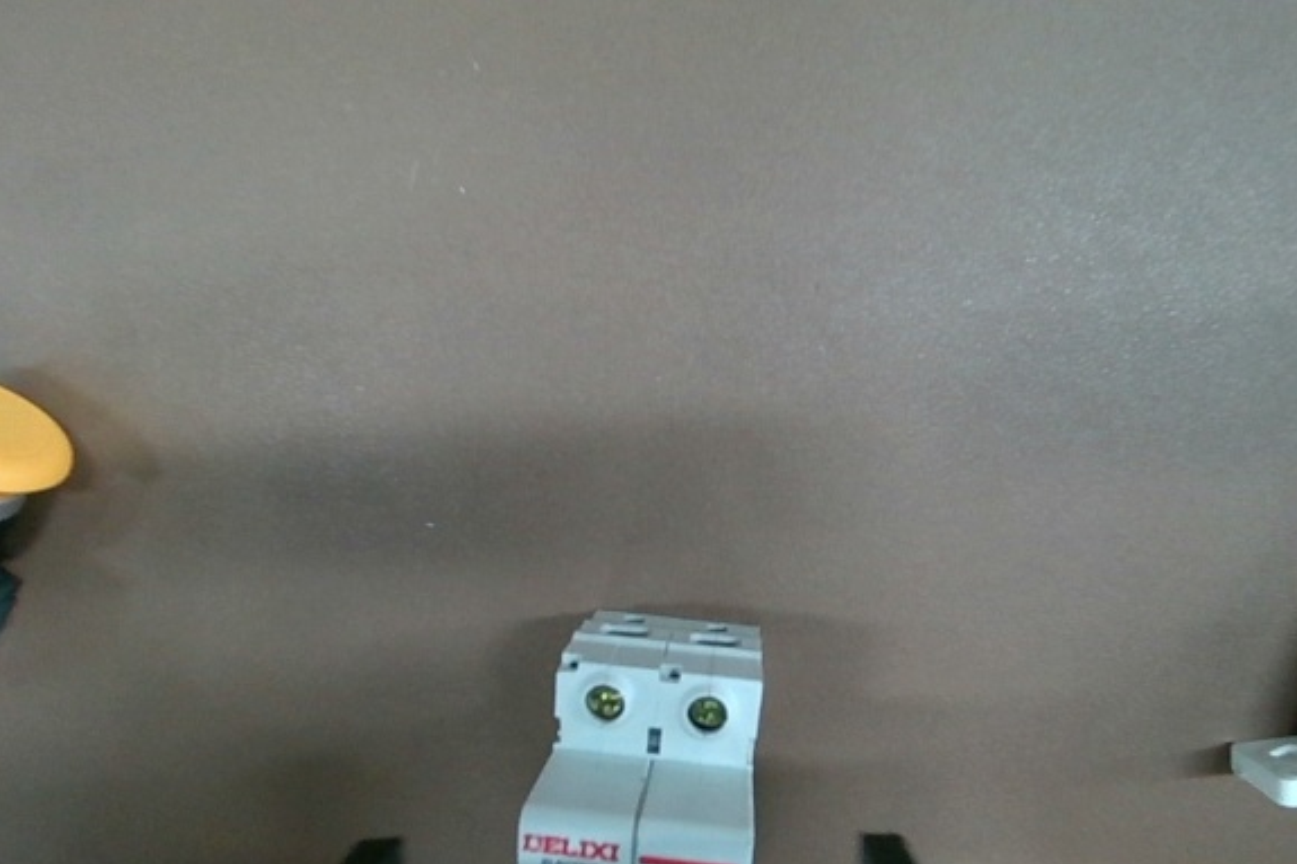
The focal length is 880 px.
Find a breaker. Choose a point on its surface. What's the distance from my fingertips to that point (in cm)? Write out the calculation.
Where the fingertips would meet: pixel (631, 860), depth ≈ 16.4 cm
Breaker: pixel (634, 831), depth ≈ 13.6 cm
Ahead = object depth - fingertip depth = 13.6 - 16.4 = -2.8 cm
Right of the fingertips ≈ 0.2 cm
Down from the fingertips ≈ -1.5 cm
Total distance = √(ahead² + right² + down²) = √((-2.8)² + 0.2² + (-1.5)²) = 3.2 cm
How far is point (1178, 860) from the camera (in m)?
0.193
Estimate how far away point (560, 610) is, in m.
0.193
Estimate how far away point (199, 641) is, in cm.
20.1
